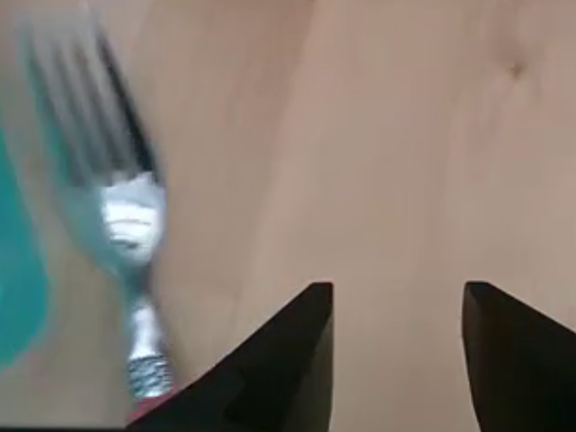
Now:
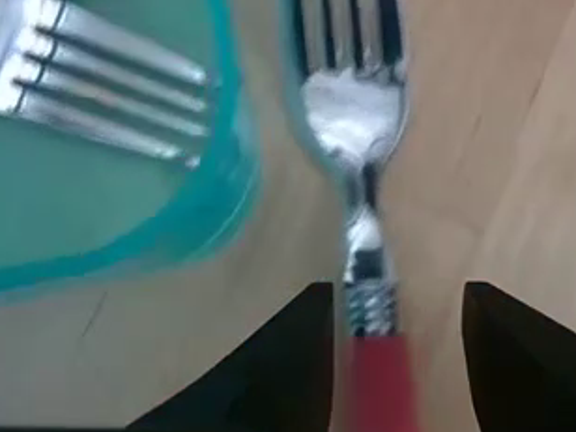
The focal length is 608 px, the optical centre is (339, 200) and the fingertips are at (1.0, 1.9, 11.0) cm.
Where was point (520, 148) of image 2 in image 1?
[262, 223]
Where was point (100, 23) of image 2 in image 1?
out of view
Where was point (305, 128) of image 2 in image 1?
[85, 235]
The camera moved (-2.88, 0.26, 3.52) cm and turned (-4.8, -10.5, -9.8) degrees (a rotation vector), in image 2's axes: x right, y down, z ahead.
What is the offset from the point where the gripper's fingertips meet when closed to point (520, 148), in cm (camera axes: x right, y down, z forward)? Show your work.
Same point in image 1: (262, 223)
Lens distortion: small
Without the rotation = (262, 223) rotated by (4.8, 10.5, 9.8) degrees = (375, 168)
Disparity in x = 375 − 520 = -145 px
Pixels from centre = 375 − 339 = 36 px
Depth = (focal length × move right − pixels from centre × move ahead) ÷ disparity = (608 × (-2.88) − 36 × 3.52) ÷ (-145) = (-1751.04 − 126.72) ÷ (-145) = -1877.76 ÷ (-145) = 13.0 cm
Right of the camera = (x − centre x) × depth ÷ focal length = (520 − 339) × 13.0 ÷ 608 = 3.9 cm
Down from the camera = (y − centre y) × depth ÷ focal length = (148 − 200) × 13.0 ÷ 608 = -1.1 cm
From the fingertips = (right, down, depth) − fingertips = (3.9, -1.1, 13.0) − (1.0, 1.9, 11.0) = (2.9, -3.0, 2.0) cm
Between the fingers? no
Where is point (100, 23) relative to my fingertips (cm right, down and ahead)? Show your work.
Same point in image 1: out of view, so can't triangulate
Depth by eye ≈ 13.1 cm
Right of the camera = (x − centre x) × depth ÷ focal length = (100 − 339) × 13.1 ÷ 608 = -5.1 cm
Down from the camera = (y − centre y) × depth ÷ focal length = (23 − 200) × 13.1 ÷ 608 = -3.8 cm
From the fingertips = (right, down, depth) − fingertips = (-5.1, -3.8, 13.1) − (1.0, 1.9, 11.0) = (-6.1, -5.7, 2.1) cm
Between the fingers? no
